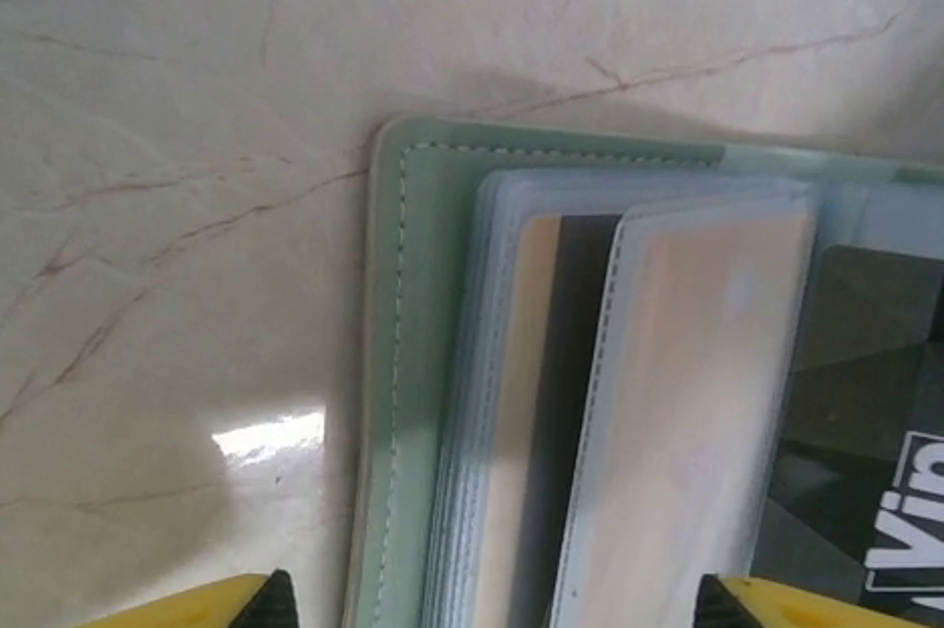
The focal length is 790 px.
Which side of the orange-yellow credit card at <683, 417>, left or right from the camera's view, is nearer to the dark credit card at <924, 437> for a hand to reach in?
Answer:
right
Sliding the orange-yellow credit card at <683, 417> straight sideways in the image until it meets the dark credit card at <924, 437>, which direction would it travel: left or right?
Answer:
right
